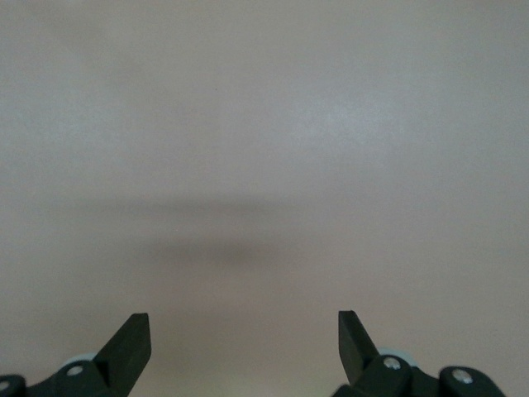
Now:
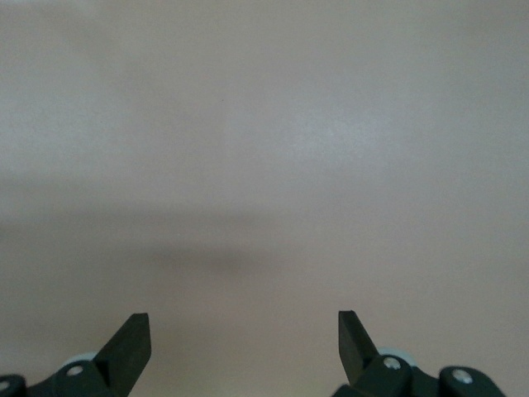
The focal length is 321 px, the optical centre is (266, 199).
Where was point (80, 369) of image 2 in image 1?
on the gripper
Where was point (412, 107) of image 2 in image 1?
[417, 89]
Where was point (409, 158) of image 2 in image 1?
[414, 142]
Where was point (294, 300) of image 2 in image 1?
[298, 294]
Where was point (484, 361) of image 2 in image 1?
[498, 351]
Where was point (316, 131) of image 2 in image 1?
[315, 117]
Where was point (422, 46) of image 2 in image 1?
[426, 22]
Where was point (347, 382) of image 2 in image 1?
on the gripper
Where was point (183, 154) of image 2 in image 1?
[179, 146]
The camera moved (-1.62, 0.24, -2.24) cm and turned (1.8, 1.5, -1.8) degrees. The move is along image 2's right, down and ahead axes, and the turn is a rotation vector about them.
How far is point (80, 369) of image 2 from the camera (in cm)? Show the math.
Match in image 1: it moves with the camera, so can't triangulate
Depth by eye ≈ 10.5 cm
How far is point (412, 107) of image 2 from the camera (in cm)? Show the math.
Match in image 1: (417, 89)
Lens distortion: small
With the camera's turn undone = (417, 89) rotated by (-1.8, -1.5, 1.8) degrees = (409, 106)
Parallax in x = 409 − 412 = -3 px, too small to triangulate
Depth by eye ≈ 58.7 cm
